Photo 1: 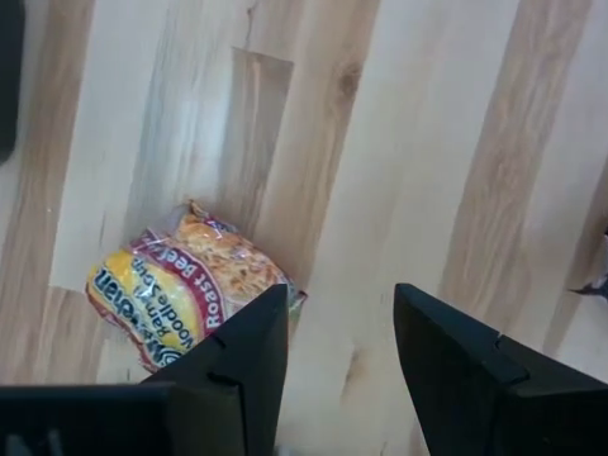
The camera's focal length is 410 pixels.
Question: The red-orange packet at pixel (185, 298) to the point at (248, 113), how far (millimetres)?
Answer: 124

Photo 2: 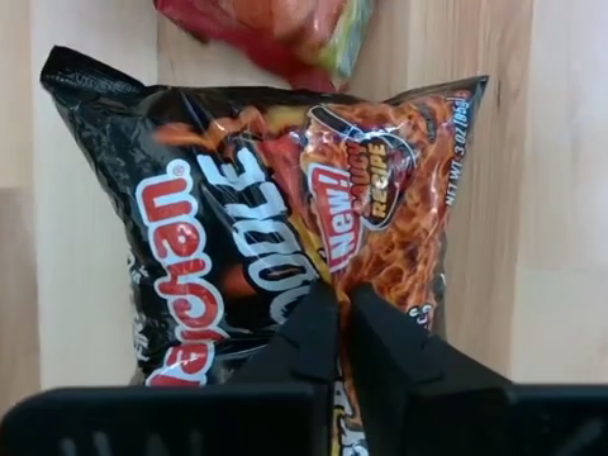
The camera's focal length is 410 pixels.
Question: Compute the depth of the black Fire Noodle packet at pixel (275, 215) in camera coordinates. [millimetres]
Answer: 94

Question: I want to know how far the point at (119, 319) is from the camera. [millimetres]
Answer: 135

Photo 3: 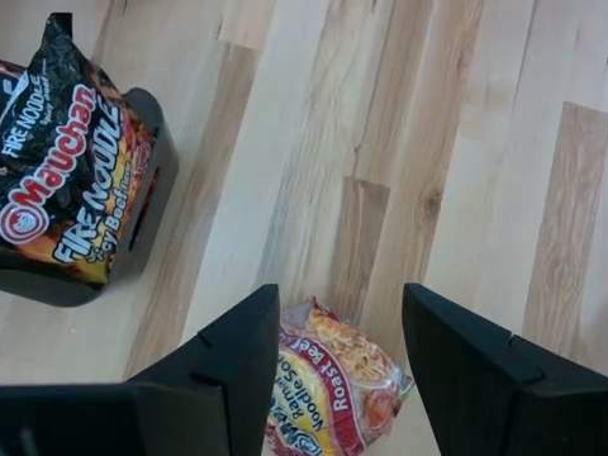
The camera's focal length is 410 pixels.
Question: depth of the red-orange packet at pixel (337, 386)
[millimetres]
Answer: 276

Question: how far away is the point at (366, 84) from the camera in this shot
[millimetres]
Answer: 349

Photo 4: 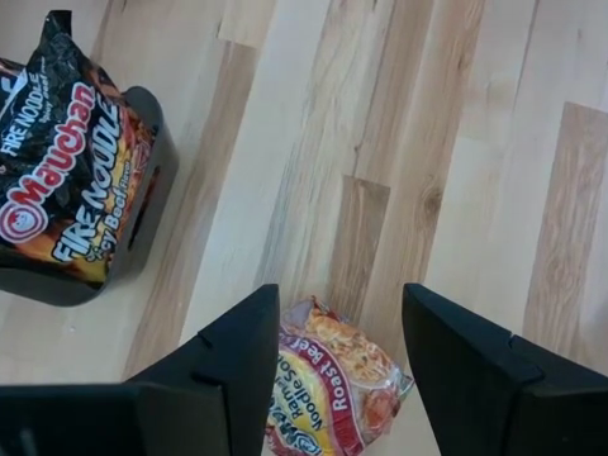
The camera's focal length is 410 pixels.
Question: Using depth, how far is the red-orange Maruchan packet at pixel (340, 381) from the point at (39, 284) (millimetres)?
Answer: 201

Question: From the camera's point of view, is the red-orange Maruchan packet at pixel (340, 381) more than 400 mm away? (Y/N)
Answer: N

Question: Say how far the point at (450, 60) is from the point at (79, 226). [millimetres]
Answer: 318

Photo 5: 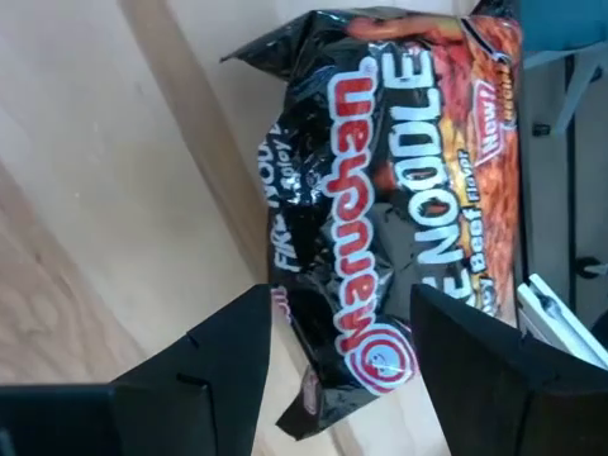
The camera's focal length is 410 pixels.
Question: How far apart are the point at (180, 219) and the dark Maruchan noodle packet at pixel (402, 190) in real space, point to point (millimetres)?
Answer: 69

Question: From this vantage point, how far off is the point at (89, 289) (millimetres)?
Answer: 121

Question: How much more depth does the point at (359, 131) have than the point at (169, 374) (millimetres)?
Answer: 47

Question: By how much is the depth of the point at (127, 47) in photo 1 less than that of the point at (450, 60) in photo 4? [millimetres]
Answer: 94

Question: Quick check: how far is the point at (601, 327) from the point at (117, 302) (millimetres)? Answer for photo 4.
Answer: 393

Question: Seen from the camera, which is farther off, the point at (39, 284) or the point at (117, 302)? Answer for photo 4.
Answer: point at (117, 302)

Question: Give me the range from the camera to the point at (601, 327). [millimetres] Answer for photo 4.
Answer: 338

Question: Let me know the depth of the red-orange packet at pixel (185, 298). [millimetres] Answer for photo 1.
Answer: 239

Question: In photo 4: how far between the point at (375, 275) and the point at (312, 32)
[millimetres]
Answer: 212

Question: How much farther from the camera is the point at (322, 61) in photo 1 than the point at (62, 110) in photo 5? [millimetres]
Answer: 161

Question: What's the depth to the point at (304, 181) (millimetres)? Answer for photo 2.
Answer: 93

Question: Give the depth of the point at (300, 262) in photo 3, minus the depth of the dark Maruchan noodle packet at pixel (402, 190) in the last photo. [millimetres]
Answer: 211

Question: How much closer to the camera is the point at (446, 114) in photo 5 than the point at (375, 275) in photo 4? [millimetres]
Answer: 209

